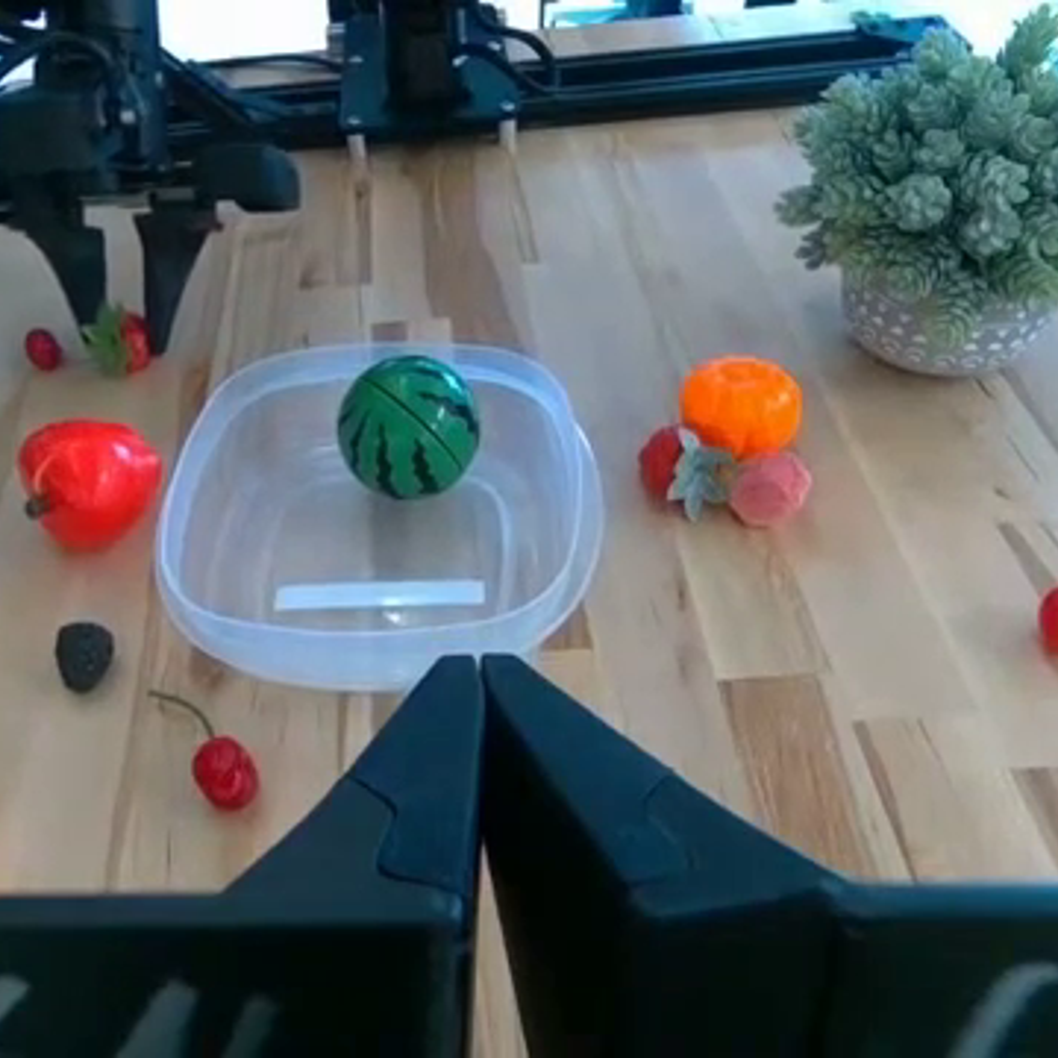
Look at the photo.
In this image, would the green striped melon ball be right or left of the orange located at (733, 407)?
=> left
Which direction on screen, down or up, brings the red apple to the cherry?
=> down
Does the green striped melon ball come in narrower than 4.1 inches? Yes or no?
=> Yes
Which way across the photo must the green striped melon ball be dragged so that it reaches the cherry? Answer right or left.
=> left
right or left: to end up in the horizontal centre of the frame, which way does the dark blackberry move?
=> right
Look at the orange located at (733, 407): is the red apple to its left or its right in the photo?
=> left
